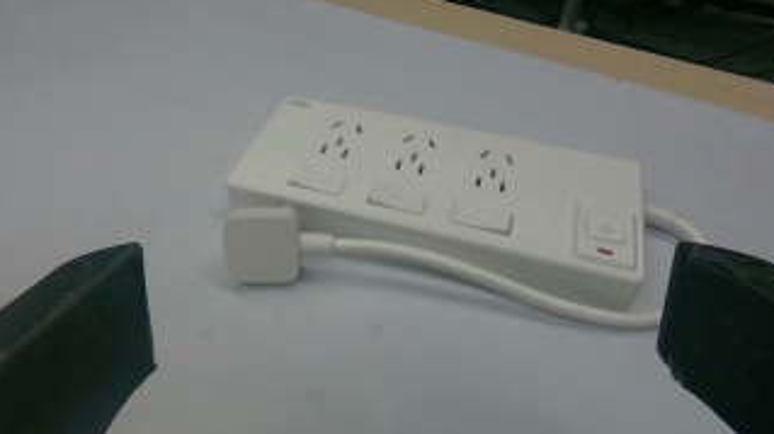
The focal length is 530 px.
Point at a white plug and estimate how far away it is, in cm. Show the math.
Pixel: (258, 243)
Edge pixels: (224, 246), (299, 246)
Size in pixels = 299 − 224 = 75 px
Actual size ≈ 3.6 cm
Distance from the camera = focal length × actual size ÷ size in pixels = 530 × 3.6 ÷ 75 = 25.4 cm
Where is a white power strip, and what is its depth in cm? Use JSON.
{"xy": [440, 195], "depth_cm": 27.5}
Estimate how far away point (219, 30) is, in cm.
45.2
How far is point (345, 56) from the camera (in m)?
0.42
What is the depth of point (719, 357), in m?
0.08
